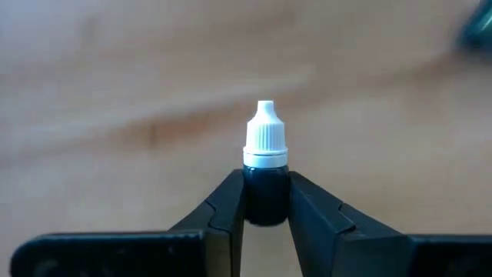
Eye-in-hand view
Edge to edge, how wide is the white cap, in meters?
0.015 m
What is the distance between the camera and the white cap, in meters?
0.095 m
